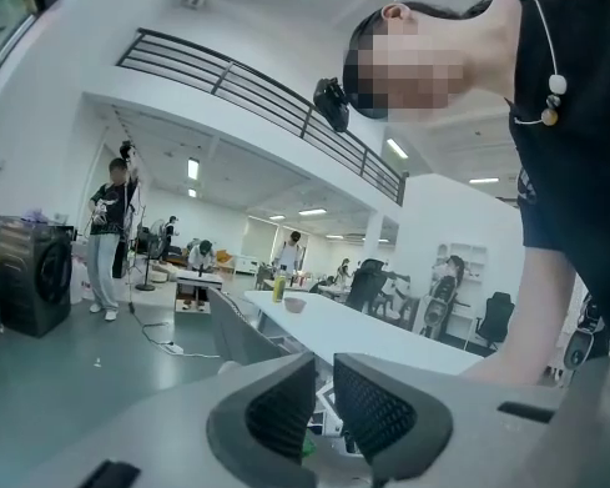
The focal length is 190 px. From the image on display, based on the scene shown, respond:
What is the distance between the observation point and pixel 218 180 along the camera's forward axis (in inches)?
172.47

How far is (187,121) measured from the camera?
1951 mm

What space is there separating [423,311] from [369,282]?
5.896 ft

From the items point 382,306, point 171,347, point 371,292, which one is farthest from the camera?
point 382,306

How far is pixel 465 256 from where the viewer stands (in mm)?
2717

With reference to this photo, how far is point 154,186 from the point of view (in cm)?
479.6

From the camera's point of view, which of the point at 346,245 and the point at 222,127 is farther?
the point at 346,245

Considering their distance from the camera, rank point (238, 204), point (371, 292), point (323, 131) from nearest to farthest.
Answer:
point (371, 292) < point (323, 131) < point (238, 204)

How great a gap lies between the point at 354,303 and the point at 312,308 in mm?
1132

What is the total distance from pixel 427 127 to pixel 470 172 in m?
2.735

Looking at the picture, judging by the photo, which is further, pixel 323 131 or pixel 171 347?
pixel 323 131

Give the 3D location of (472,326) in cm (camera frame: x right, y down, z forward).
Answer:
(280.9, 134.2, 227.8)

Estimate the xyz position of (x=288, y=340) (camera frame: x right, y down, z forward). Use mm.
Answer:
(-110, 603, 1091)

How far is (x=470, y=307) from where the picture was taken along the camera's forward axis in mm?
2419

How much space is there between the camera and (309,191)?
414.9 cm

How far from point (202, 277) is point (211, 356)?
1107 mm

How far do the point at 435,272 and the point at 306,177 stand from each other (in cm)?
309.8

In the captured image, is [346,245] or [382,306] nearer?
[382,306]

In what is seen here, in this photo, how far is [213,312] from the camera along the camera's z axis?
0.721m

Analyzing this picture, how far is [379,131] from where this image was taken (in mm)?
3987

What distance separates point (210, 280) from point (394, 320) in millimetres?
2477

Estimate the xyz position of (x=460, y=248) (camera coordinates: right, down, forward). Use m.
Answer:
(2.878, 0.035, 2.828)

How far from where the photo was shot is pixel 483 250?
2495 mm
